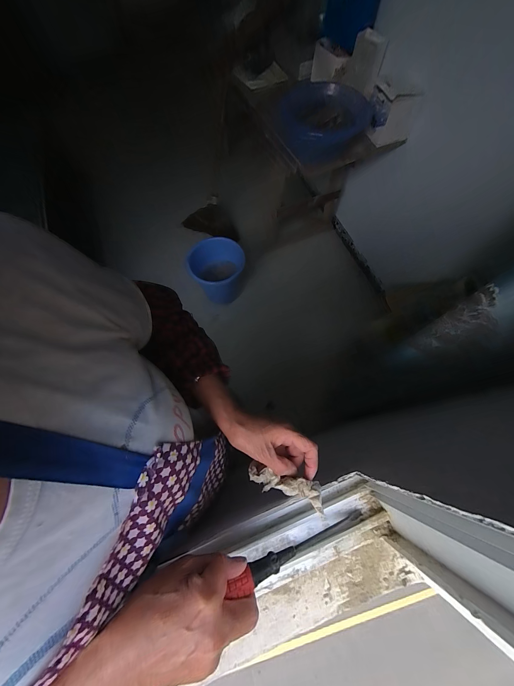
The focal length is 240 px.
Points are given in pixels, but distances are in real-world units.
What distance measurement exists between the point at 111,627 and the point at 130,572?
0.031 m

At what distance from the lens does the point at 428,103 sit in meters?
0.987

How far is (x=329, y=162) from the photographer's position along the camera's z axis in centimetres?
102.6

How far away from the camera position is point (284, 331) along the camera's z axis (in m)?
1.689

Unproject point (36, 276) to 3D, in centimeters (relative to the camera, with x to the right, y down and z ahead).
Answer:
(-14.6, -4.4, 16.2)

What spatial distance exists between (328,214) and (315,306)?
22.33 inches

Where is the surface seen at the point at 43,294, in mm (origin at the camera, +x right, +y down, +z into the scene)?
(-144, -33, 165)

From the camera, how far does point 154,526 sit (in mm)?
215

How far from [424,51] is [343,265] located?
0.923 meters

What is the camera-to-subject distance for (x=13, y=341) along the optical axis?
0.148 m

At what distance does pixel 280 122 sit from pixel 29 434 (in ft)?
4.305

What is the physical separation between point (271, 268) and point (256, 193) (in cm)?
43.4

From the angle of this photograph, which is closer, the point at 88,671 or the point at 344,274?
the point at 88,671

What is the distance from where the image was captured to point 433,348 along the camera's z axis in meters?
0.542

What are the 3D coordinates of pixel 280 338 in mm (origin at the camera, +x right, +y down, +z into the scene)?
(163, -28, 1706)

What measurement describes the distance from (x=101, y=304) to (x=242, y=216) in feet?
5.096

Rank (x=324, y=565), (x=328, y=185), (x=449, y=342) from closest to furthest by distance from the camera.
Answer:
(x=324, y=565) < (x=449, y=342) < (x=328, y=185)

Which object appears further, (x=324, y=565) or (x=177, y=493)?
(x=324, y=565)

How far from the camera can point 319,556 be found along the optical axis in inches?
11.38

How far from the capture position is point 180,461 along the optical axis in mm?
227

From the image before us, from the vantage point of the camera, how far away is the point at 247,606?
224 millimetres

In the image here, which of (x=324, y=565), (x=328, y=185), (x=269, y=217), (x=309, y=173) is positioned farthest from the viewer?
(x=269, y=217)

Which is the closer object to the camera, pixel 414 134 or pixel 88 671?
pixel 88 671
